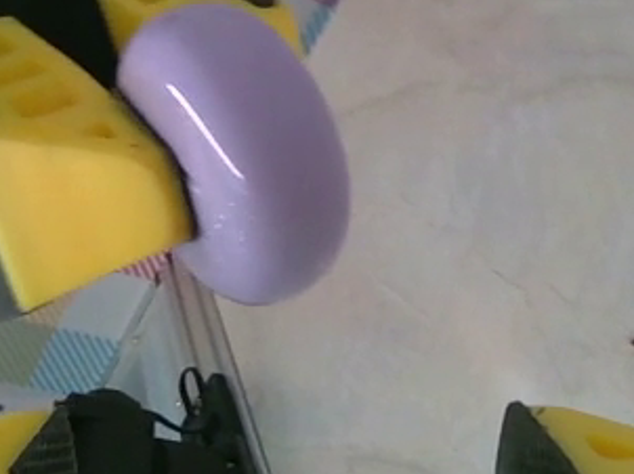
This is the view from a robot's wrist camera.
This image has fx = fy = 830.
The estimated width of the case is 2.3 centimetres.
The case appears at a camera distance of 11.5 centimetres.
The actual length of the case is close to 4.7 centimetres.
